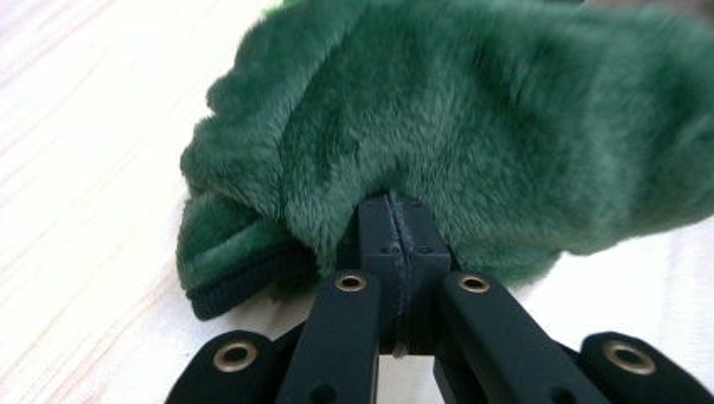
The distance from the camera to the fleece at (455, 127) is 10.5 cm.
Comparing pixel (162, 214) and the dark ribbed hem at (245, 281), the smaller distance from the camera belongs to the dark ribbed hem at (245, 281).
The distance between the lens and pixel (494, 233) is 9.0 cm.
Looking at pixel (561, 66) and pixel (698, 244), what sits nearer the lens is pixel (561, 66).
Seen from the camera, pixel (295, 362) lies at a depth of 5.3 cm.
